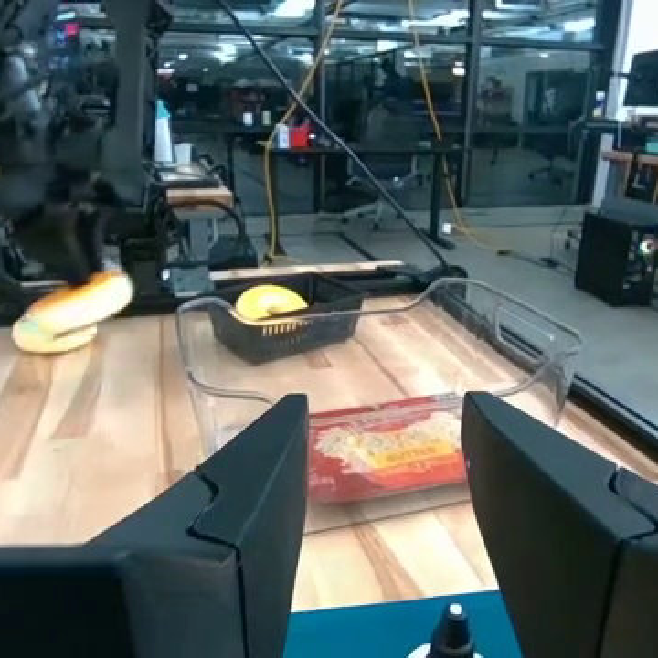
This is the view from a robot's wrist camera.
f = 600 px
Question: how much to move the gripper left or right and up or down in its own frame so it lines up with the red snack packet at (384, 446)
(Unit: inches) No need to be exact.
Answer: right by 1 / down by 7

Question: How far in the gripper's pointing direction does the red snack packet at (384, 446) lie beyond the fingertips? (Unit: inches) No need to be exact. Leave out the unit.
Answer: 10

